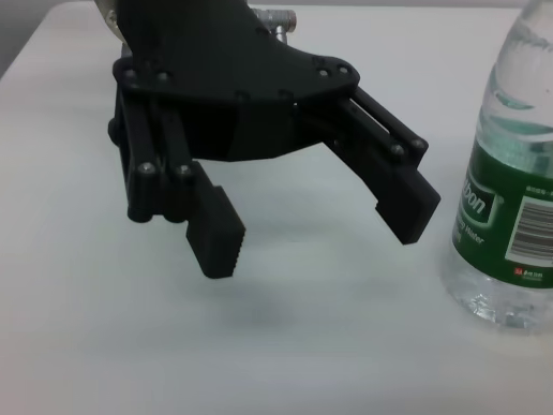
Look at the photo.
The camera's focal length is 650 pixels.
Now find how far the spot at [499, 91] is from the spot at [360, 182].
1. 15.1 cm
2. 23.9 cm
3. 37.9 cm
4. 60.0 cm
1
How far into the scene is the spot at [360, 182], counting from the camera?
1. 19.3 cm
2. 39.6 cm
2
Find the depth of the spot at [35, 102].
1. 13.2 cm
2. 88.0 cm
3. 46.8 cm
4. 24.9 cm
3
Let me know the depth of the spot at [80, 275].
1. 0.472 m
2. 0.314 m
2
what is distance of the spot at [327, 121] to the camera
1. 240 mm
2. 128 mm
1
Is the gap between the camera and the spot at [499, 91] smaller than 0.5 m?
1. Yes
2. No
1
